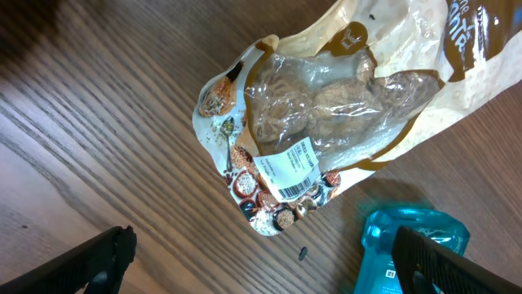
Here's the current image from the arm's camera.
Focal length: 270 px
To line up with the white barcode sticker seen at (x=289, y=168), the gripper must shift right.
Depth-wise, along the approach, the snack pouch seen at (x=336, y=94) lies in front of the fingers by 3.2 inches.
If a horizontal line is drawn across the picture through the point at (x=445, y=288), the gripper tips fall above it.
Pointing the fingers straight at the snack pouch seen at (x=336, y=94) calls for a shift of 1.7 inches right and 1.3 inches up.
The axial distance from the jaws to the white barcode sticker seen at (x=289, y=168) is 3.0 inches.
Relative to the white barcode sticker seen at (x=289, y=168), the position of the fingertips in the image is lower.
